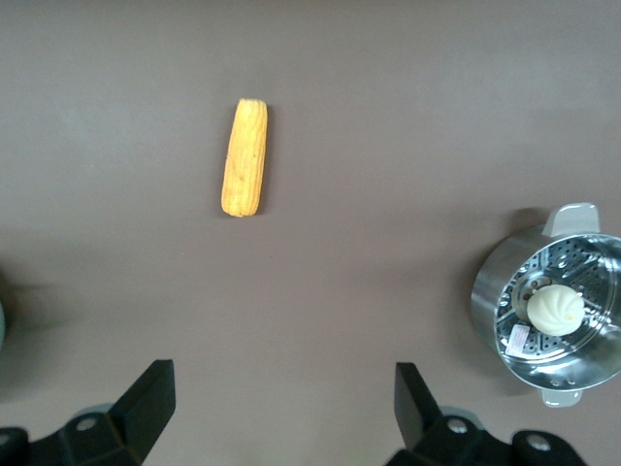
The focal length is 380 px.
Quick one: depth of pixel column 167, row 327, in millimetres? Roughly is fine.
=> 585
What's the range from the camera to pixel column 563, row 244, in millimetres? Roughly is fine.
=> 569
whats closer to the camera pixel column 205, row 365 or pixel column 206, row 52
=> pixel column 206, row 52
